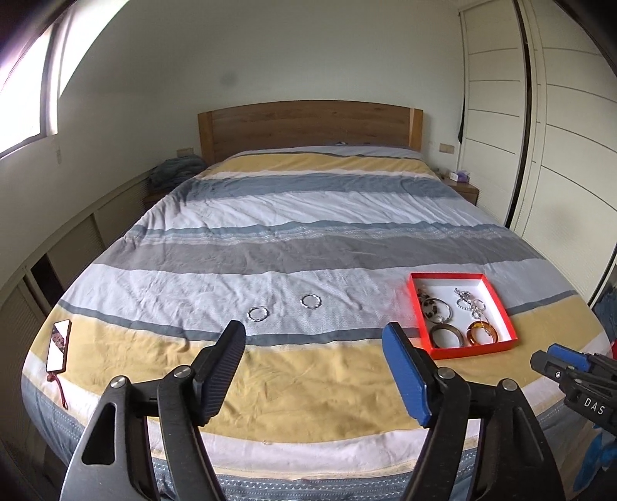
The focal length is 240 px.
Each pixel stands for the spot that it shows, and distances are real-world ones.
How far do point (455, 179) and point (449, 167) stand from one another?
0.270 m

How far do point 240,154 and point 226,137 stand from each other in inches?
13.88

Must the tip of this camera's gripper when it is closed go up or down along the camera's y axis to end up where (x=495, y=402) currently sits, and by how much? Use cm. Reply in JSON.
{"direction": "down", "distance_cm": 1.7}

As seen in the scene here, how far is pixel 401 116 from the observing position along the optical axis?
1587mm

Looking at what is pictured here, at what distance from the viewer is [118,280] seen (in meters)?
0.491

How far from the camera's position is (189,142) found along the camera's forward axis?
5.422 feet

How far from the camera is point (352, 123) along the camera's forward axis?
162.3cm

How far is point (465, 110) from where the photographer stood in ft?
5.012

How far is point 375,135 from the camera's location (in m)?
1.678

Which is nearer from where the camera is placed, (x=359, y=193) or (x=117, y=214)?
(x=359, y=193)

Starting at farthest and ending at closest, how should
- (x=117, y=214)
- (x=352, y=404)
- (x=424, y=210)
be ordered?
(x=117, y=214), (x=424, y=210), (x=352, y=404)

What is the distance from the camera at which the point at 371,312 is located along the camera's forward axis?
450 mm

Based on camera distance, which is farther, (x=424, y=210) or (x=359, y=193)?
(x=359, y=193)

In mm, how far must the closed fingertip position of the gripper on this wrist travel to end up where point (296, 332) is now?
296

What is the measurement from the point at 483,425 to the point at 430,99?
2296mm

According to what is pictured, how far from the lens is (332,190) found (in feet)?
3.492

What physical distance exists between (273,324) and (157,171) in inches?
72.41

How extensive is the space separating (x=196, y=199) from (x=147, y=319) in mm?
816

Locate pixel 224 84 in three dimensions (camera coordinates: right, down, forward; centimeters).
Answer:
(-71.4, -142.5, 141.0)

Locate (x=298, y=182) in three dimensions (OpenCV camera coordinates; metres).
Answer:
(-0.079, -0.410, 1.167)

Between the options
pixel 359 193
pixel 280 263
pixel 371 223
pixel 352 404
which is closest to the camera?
pixel 352 404

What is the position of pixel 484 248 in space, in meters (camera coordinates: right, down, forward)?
(0.561, -0.046, 0.633)

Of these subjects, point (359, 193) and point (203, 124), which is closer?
point (359, 193)

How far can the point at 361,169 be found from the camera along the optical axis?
4.541 feet

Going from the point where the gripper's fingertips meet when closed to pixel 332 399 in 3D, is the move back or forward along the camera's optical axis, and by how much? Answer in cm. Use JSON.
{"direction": "forward", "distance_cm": 17.1}

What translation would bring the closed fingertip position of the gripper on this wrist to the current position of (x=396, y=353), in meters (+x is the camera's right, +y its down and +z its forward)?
(0.037, 0.006, -0.035)

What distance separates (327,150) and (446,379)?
163.9 centimetres
